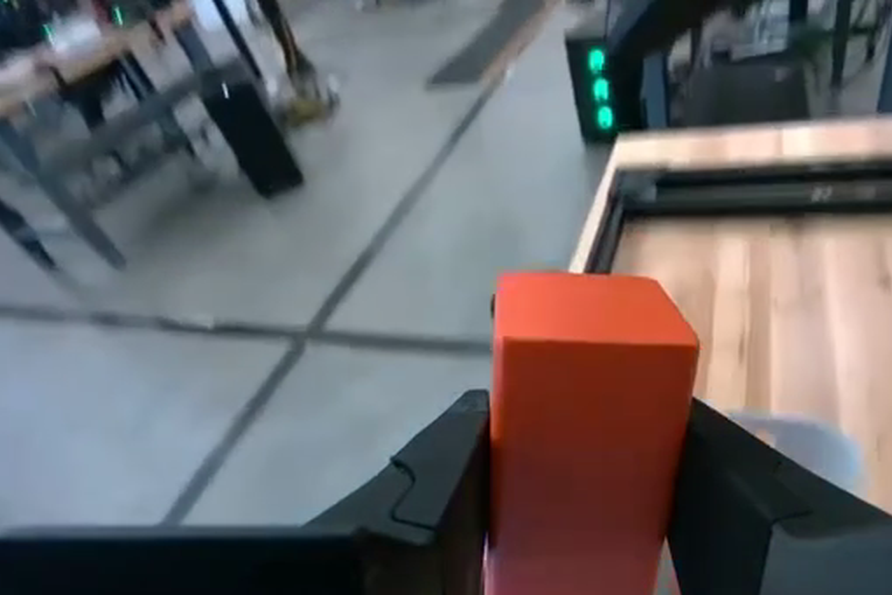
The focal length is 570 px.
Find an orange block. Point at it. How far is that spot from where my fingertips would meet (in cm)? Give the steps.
Where the fingertips would meet: at (574, 419), depth ≈ 11.0 cm
Orange block: at (597, 349), depth ≈ 8.1 cm
Ahead = object depth − fingertip depth = 8.1 − 11.0 = -2.9 cm
Right of the fingertips ≈ 0.1 cm
Down from the fingertips ≈ -1.5 cm
Total distance = √(ahead² + right² + down²) = √((-2.9)² + 0.1² + (-1.5)²) = 3.3 cm
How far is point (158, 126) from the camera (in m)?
3.07
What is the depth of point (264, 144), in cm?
275.2
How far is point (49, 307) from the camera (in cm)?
260.3
